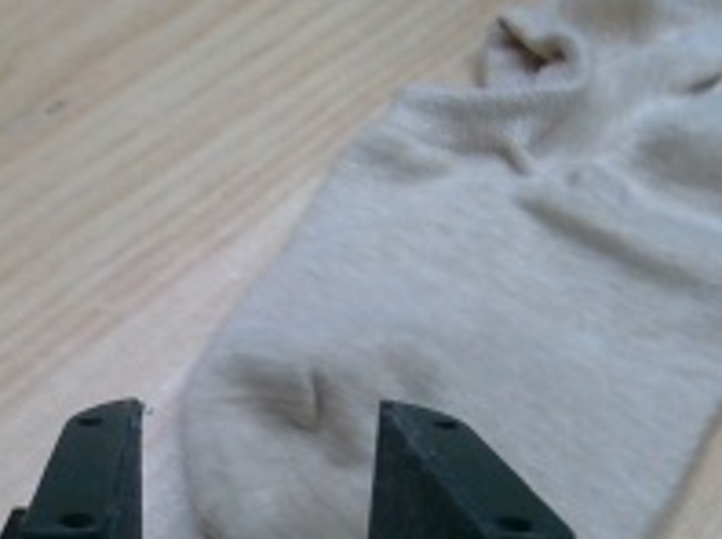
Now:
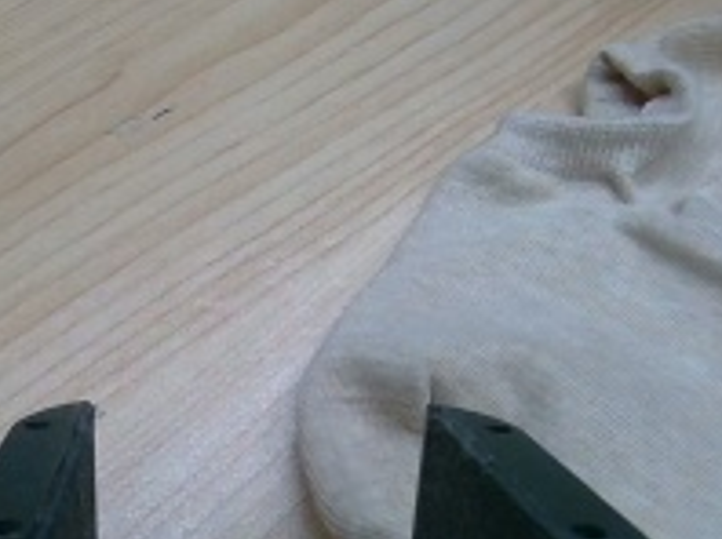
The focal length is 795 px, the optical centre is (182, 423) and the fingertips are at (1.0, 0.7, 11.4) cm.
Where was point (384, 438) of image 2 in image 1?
[273, 438]
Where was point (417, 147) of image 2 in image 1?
[316, 127]
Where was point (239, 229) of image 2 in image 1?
[132, 225]
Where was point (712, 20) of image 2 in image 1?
out of view
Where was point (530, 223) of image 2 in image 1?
[427, 202]
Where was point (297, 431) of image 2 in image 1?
[182, 436]
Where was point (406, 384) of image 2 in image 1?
[289, 381]
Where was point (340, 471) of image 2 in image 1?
[223, 477]
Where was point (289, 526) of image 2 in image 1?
[174, 536]
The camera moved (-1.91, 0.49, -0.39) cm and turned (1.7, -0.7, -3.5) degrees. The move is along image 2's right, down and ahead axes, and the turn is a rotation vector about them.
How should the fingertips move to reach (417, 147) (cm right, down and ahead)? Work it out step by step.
In image 1: (316, 127)
Lens distortion: small
With the camera's turn undone = (316, 127) rotated by (-1.7, 0.7, 3.5) degrees = (342, 162)
Shift in x = 342 - 417 = -75 px
Pixels from centre = 342 - 182 = 160 px
Depth = (focal length · move right - pixels from centre · move ahead) / shift = (795 · (-1.91) - 160 · (-0.39)) / (-75) = (-1518.45 - (-62.4)) / (-75) = -1456.05 / (-75) = 19.4 cm
Right of the camera = (x - centre x) · depth / focal length = (417 - 182) · 19.4 / 795 = 5.7 cm
Down from the camera = (y - centre y) · depth / focal length = (147 - 423) · 19.4 / 795 = -6.7 cm
Offset = (right, down, depth) - fingertips = (5.7, -6.7, 19.4) - (1.0, 0.7, 11.4) = (4.7, -7.4, 8.0) cm
Would the fingertips close on that exact spot? no
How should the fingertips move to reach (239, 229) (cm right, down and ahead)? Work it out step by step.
In image 1: (132, 225)
Lens distortion: small
With the camera's turn undone = (132, 225) rotated by (-1.7, 0.7, 3.5) degrees = (153, 248)
Shift in x = 153 - 239 = -86 px
Pixels from centre = 153 - 182 = -29 px
Depth = (focal length · move right - pixels from centre · move ahead) / shift = (795 · (-1.91) - (-29) · (-0.39)) / (-86) = (-1518.45 - 11.31) / (-86) = -1529.76 / (-86) = 17.8 cm
Right of the camera = (x - centre x) · depth / focal length = (239 - 182) · 17.8 / 795 = 1.3 cm
Down from the camera = (y - centre y) · depth / focal length = (229 - 423) · 17.8 / 795 = -4.3 cm
Offset = (right, down, depth) - fingertips = (1.3, -4.3, 17.8) - (1.0, 0.7, 11.4) = (0.3, -5.0, 6.4) cm
Would the fingertips close on that exact spot? no
